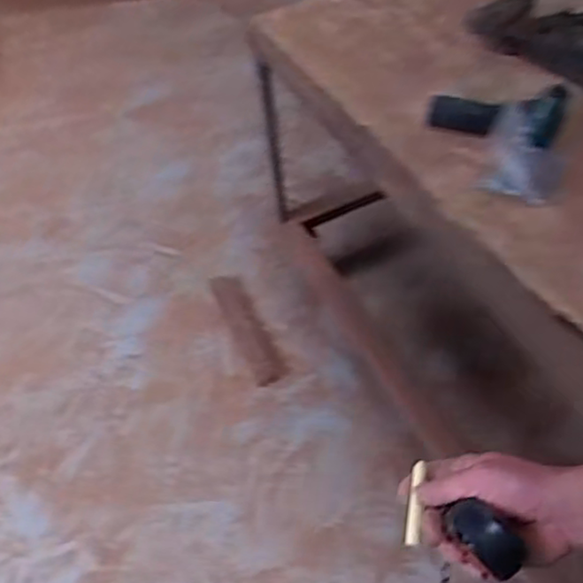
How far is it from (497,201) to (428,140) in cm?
15.8

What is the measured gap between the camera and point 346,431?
1.577m

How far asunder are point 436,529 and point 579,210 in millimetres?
575

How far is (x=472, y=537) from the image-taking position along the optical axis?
51.5 centimetres

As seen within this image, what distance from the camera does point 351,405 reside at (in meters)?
1.601

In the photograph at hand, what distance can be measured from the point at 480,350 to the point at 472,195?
63.5 cm

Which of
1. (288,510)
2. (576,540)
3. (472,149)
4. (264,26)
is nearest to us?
(576,540)

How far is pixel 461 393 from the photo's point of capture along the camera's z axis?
60.71 inches

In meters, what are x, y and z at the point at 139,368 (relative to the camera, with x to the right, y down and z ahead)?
(-0.381, 0.193, 1.731)

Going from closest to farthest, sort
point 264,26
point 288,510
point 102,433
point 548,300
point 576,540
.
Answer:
point 576,540, point 548,300, point 264,26, point 288,510, point 102,433

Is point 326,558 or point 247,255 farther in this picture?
point 247,255

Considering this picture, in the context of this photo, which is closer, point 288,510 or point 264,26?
point 264,26

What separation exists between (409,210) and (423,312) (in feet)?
1.665

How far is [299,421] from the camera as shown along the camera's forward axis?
5.301 ft

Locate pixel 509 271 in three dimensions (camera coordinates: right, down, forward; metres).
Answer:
(0.280, -0.026, 0.897)

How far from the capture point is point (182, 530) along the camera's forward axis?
145.7 centimetres

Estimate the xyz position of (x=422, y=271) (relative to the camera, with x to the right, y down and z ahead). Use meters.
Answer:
(0.317, -0.049, 1.685)

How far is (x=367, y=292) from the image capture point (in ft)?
5.609

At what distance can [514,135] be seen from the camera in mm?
970

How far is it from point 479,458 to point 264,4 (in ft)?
7.681

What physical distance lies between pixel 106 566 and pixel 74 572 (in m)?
0.065

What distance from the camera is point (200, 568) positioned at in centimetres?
141.7

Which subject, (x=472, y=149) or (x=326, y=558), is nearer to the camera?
(x=472, y=149)
